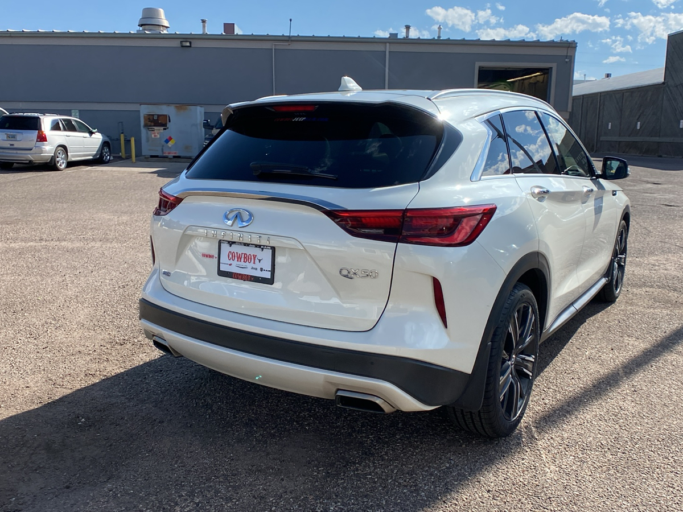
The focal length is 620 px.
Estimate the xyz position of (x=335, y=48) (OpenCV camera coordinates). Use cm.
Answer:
(-24, -853, 2535)

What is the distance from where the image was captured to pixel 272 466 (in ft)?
9.48

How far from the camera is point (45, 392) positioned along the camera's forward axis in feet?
12.1

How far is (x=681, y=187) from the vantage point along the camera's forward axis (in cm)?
1601

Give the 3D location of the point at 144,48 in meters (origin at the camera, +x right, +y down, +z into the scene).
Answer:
(-8.09, -8.54, 25.61)

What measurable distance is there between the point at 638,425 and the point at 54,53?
2766 cm

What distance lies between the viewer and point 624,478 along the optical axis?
2775 mm

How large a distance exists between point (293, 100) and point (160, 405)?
1.84m

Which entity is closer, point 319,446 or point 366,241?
point 366,241

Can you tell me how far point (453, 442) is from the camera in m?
3.12

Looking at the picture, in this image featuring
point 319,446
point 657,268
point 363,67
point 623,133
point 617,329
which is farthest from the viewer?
point 623,133

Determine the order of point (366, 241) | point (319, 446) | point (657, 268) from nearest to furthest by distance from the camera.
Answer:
point (366, 241), point (319, 446), point (657, 268)

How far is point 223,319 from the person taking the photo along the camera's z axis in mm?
2867

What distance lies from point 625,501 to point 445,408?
871mm

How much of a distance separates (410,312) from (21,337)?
332 centimetres

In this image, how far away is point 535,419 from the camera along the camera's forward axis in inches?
132

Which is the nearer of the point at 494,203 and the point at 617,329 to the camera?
the point at 494,203

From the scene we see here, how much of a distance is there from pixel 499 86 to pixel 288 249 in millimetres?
31366

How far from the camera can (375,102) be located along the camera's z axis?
9.41 feet

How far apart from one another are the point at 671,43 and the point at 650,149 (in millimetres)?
6003

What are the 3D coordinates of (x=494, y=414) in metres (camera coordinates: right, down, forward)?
(0.73, 0.76, 2.92)

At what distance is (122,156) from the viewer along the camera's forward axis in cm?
2467
